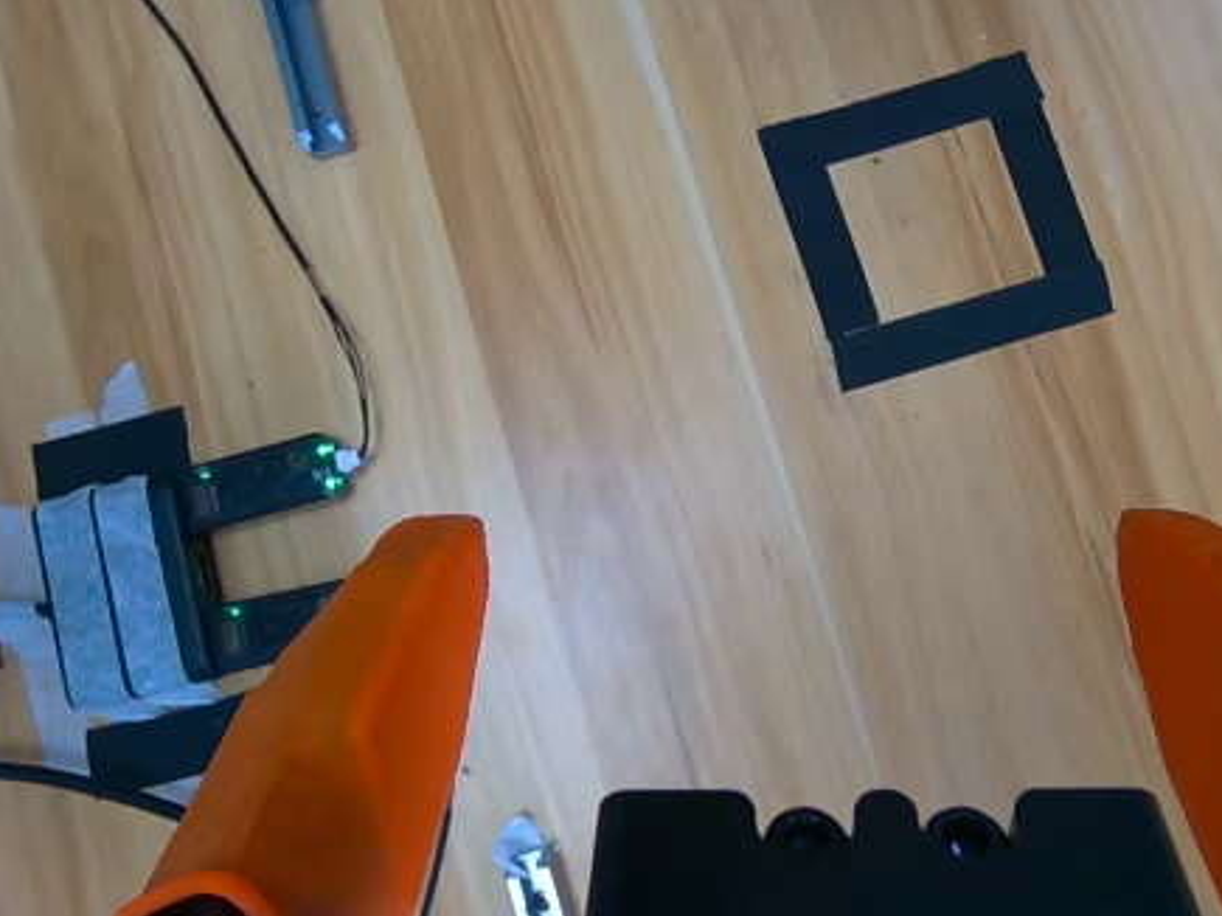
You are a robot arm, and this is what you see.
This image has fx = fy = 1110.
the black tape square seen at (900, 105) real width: 10.1 cm
